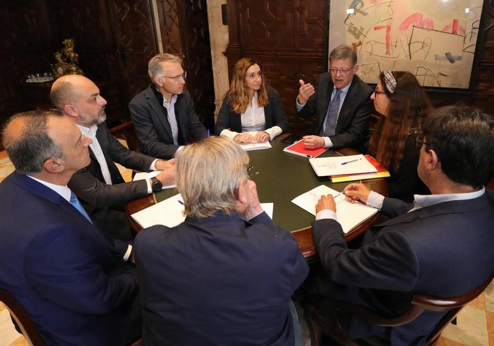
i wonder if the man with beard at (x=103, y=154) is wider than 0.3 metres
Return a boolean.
true

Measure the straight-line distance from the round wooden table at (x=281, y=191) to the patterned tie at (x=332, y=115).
1.05 metres

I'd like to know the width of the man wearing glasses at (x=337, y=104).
0.44 metres

